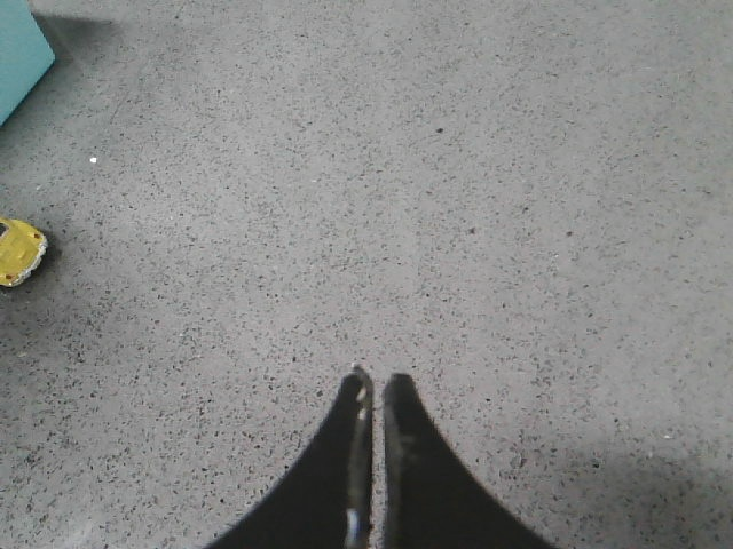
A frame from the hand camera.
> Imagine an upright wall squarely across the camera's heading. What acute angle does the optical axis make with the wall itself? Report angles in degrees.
31 degrees
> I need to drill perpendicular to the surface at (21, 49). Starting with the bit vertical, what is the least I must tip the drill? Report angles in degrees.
84 degrees
